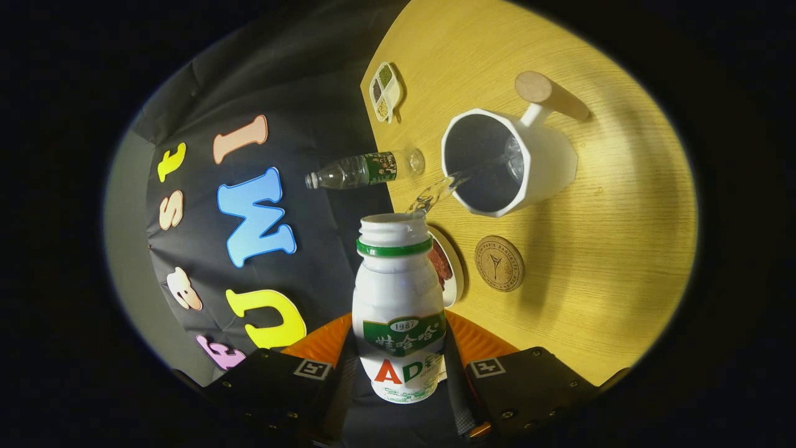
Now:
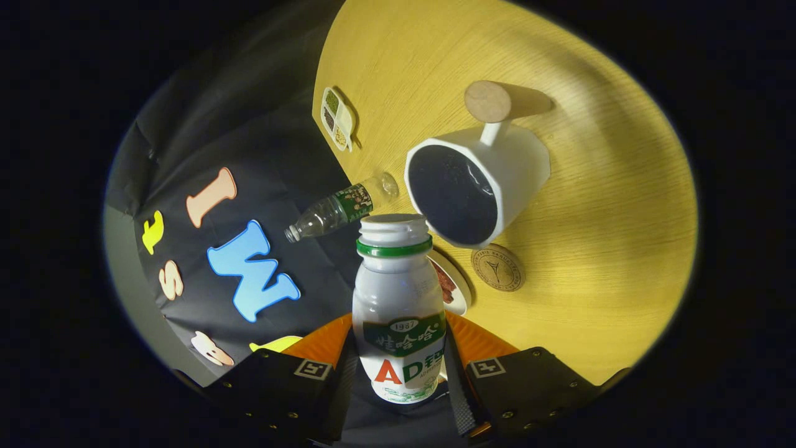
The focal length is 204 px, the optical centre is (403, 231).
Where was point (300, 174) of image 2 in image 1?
[332, 136]
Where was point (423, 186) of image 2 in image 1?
[457, 153]
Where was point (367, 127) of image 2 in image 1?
[411, 104]
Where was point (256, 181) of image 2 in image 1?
[288, 133]
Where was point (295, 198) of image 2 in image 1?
[321, 158]
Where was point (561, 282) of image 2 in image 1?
[555, 291]
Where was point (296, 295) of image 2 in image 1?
[291, 249]
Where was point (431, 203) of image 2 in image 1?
[462, 169]
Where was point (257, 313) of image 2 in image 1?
[246, 259]
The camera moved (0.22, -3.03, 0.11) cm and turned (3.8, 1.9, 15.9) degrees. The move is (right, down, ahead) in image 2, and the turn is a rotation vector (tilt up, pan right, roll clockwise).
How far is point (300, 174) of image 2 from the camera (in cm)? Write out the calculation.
In image 1: (332, 136)
Lens distortion: too large to triangulate
Estimated depth ≈ 65.8 cm
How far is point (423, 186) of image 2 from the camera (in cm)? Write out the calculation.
In image 1: (457, 153)
Lens distortion: too large to triangulate
Estimated depth ≈ 15.4 cm
